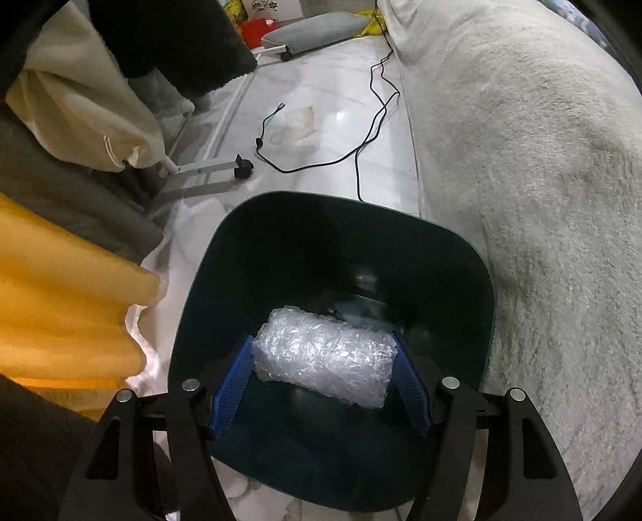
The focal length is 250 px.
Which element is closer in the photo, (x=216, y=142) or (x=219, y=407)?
(x=219, y=407)

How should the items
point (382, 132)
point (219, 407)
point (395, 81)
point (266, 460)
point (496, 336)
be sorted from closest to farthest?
point (219, 407) → point (496, 336) → point (266, 460) → point (382, 132) → point (395, 81)

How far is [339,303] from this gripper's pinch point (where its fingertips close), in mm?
296

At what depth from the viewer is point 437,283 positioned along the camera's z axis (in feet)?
0.69

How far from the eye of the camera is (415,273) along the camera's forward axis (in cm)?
23.1

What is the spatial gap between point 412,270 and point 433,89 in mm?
258

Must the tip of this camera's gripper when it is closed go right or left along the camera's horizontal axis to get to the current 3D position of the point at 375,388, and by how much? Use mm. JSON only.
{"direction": "right", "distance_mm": 23}

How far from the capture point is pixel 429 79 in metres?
0.25

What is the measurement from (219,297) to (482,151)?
0.25 meters

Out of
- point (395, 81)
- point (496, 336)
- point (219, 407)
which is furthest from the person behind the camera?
point (395, 81)

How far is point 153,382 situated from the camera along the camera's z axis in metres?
0.47

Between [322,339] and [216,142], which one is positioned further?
[216,142]

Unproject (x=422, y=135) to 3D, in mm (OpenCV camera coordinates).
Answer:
(160, -212, 323)

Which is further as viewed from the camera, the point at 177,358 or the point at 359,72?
the point at 359,72

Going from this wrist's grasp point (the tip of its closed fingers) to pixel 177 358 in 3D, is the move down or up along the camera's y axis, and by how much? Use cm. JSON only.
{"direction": "down", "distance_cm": 3.5}

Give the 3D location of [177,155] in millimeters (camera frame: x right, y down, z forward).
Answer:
(-456, -366, 629)

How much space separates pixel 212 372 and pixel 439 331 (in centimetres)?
21.5

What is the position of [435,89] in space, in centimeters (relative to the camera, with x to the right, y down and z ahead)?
(15.2, -23.8, 23.5)

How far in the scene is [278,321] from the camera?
0.373 ft

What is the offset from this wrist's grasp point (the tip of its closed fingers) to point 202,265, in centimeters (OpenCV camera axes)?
(-9.2, -4.0, 4.7)

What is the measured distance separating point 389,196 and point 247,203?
36.4 centimetres

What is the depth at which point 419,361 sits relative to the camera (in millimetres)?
86

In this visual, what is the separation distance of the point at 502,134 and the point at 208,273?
243 millimetres

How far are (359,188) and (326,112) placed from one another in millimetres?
289

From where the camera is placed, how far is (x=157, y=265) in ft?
1.79

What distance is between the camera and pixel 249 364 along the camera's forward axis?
0.341ft

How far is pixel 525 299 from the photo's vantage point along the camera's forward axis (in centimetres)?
9.7
